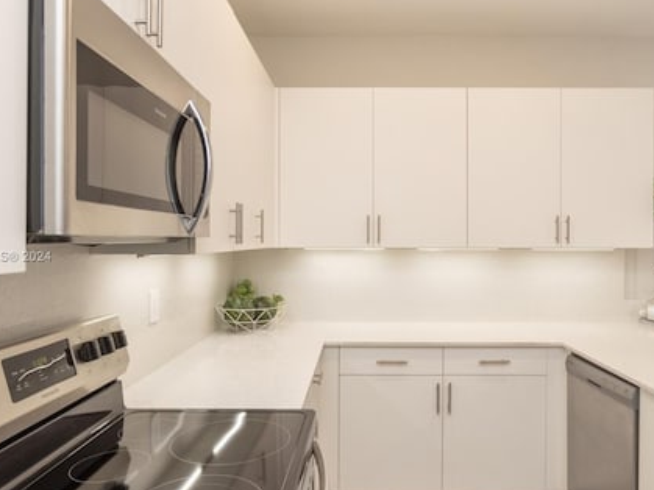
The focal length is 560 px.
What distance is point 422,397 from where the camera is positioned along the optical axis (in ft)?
8.95

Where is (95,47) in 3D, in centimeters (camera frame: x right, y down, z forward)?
(-37, -32, 92)

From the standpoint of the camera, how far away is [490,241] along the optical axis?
116 inches

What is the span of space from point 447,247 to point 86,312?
1.93m

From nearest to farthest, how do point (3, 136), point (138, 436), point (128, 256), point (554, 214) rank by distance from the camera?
point (3, 136)
point (138, 436)
point (128, 256)
point (554, 214)

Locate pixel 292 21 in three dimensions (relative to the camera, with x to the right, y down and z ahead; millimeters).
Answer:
(-186, -1233, 3112)

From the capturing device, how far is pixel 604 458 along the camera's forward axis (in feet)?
7.28

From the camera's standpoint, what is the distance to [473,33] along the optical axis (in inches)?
127

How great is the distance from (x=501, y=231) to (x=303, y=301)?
121 centimetres

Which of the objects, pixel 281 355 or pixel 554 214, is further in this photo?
pixel 554 214

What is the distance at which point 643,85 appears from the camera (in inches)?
127

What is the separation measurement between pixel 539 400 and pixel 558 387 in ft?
0.36

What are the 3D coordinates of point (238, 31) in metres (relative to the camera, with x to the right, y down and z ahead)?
(-0.33, -0.80, 2.14)

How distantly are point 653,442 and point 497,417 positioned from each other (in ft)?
3.01

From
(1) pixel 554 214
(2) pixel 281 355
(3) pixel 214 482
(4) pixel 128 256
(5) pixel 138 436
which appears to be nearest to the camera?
(3) pixel 214 482

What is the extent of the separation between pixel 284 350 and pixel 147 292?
71 cm

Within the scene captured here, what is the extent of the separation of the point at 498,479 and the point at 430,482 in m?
0.34

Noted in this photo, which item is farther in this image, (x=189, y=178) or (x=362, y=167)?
(x=362, y=167)

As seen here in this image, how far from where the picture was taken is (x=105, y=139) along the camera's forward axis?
973 millimetres

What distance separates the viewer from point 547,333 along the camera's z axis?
9.50 ft

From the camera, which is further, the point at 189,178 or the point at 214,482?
the point at 189,178

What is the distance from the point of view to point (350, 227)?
3.00 metres

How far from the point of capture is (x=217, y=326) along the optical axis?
116 inches
